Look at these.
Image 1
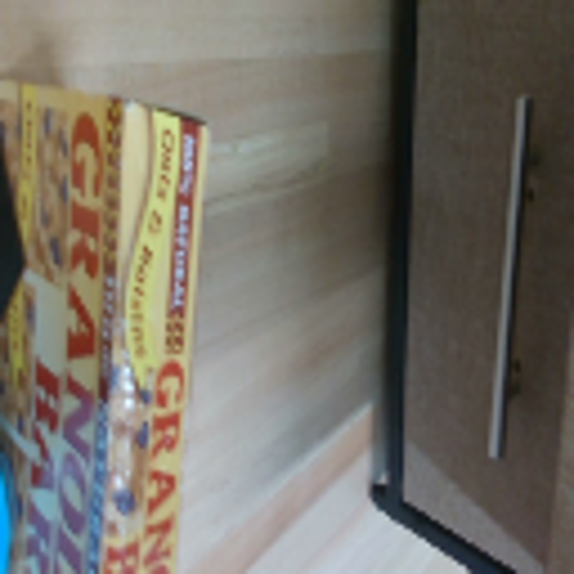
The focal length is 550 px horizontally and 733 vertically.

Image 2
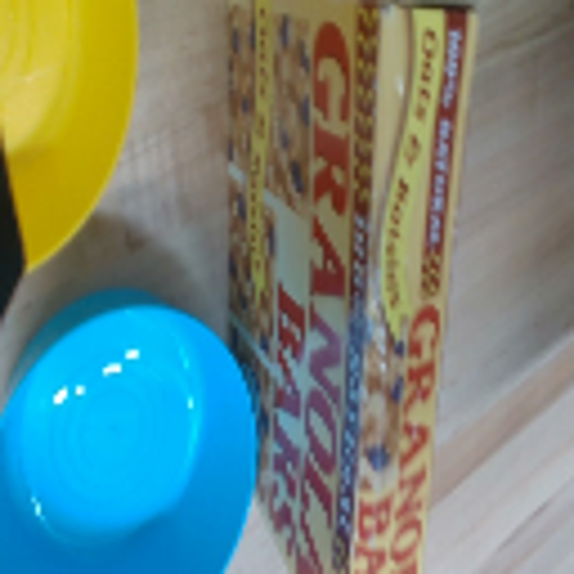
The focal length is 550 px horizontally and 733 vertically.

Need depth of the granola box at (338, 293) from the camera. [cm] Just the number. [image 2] 19.2
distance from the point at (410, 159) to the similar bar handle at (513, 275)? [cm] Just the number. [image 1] 12.2
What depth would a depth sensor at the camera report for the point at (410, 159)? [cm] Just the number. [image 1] 50.6
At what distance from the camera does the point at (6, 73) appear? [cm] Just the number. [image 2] 21.2
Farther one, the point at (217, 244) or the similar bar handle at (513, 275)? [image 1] similar bar handle at (513, 275)
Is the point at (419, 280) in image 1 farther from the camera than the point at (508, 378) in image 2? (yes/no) yes
